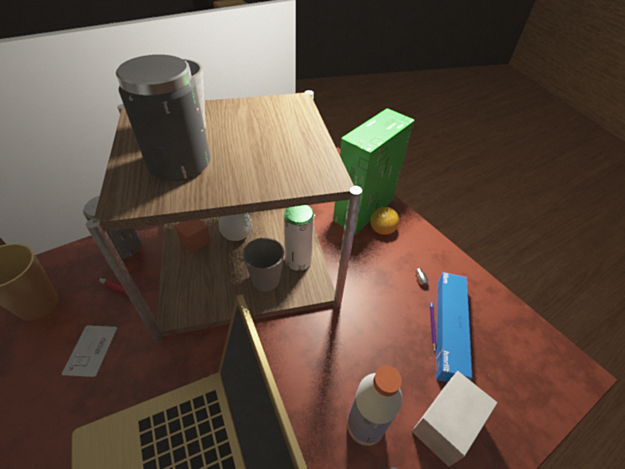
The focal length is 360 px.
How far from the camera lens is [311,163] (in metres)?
0.51

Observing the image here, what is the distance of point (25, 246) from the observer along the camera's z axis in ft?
1.94

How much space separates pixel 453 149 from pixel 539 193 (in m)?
0.61

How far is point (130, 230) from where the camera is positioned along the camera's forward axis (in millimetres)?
696

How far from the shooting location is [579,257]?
185.4 cm

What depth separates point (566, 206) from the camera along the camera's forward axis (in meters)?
2.12

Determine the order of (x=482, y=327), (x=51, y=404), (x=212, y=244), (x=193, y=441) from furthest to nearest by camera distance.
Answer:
1. (x=212, y=244)
2. (x=482, y=327)
3. (x=51, y=404)
4. (x=193, y=441)

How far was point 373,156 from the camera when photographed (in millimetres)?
659

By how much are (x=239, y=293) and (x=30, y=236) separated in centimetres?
68.5

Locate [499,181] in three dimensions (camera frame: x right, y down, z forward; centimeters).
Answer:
(117.7, -33.2, 226.3)

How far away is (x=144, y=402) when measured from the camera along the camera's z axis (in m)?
0.53

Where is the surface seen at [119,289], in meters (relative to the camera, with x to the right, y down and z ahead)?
(-0.354, 0.101, 0.662)

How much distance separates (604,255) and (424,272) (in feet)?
5.64

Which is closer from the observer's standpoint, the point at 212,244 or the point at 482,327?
the point at 482,327

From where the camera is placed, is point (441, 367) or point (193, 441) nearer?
point (193, 441)

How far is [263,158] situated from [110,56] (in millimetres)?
555

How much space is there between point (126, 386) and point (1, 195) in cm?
62.7

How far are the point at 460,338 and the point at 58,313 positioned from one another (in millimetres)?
696

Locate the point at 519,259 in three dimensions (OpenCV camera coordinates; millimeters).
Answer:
(1056, 125, 1832)

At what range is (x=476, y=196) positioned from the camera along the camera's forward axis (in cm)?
215.6

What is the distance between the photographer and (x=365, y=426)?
0.46 meters

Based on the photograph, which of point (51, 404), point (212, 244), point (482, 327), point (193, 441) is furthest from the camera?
point (212, 244)
